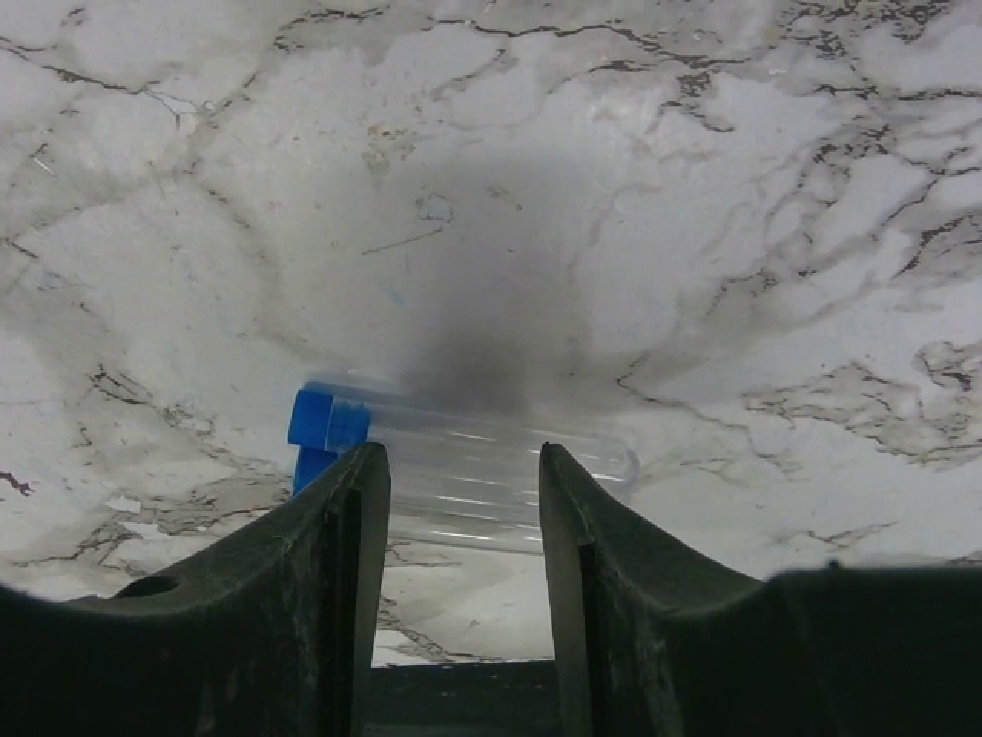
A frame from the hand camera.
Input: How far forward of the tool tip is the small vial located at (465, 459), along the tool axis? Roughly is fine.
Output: 1 cm
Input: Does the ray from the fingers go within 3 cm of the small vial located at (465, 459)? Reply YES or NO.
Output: YES
